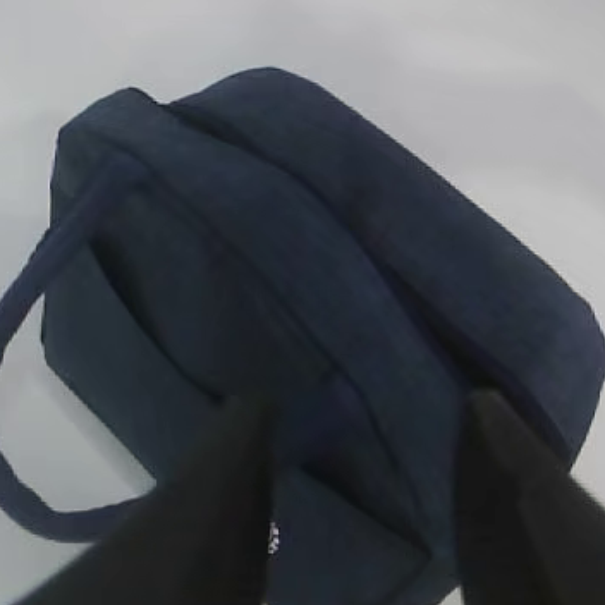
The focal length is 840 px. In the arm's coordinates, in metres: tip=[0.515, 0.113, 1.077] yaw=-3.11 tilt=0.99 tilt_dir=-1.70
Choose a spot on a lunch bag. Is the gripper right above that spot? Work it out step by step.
Lunch bag: at (317, 241)
Going straight down, the gripper lands: below the image
Offset right in the image ≈ 0.015 m
Offset up in the image ≈ 0.120 m
Image right, in the arm's axes = (cos(yaw), sin(yaw)) = (cos(-3.11), sin(-3.11)) = (-1.000, -0.032)
Image up, in the arm's axes = (-sin(yaw), cos(yaw)) = (0.032, -1.000)
Move = offset right × image right + offset up × image up = 0.015 × (-1.000, -0.032) + 0.120 × (0.032, -1.000) = (-0.011, -0.120) m
Goal = tip + move = (0.515, 0.113) + (-0.011, -0.120) = (0.504, -0.007) m
Length of the move = √((-0.011)² + (-0.120)²) = 0.121 m
Lined up (within 0.02 m)? 0.121 ≥ 0.02, so no
